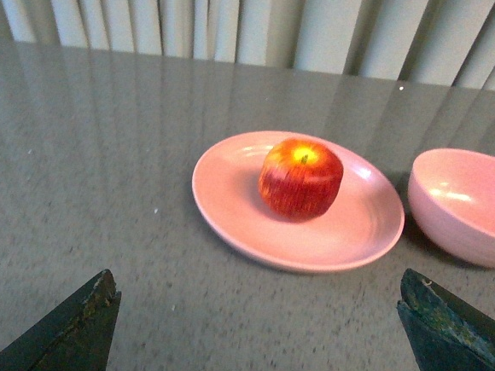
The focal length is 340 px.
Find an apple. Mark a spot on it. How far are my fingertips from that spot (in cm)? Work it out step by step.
Where the fingertips would meet: at (251, 274), depth ~ 10.2 cm
Apple: at (302, 172), depth ~ 27.2 cm
Forward = object depth - fingertip depth = 27.2 - 10.2 = 17.0 cm
Right of the fingertips ~ 5.6 cm
Down from the fingertips ~ -4.5 cm
Total distance = sqrt(forward**2 + right**2 + down**2) = sqrt(17.0**2 + 5.6**2 + (-4.5)**2) = 18.5 cm
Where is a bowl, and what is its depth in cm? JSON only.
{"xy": [452, 181], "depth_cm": 34.8}
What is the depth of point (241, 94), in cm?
54.9
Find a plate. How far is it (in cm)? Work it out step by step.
Location: (361, 227)
Edge pixels: (192, 181), (403, 223)
Size in pixels = sqrt((403 - 192)**2 + (223 - 181)**2) = 215 px
Physical size ~ 18.7 cm
Distance from the camera = focal length * physical size / size in pixels = 340 * 18.7 / 215 = 29.6 cm
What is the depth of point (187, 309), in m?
0.242
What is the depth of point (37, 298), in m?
0.240
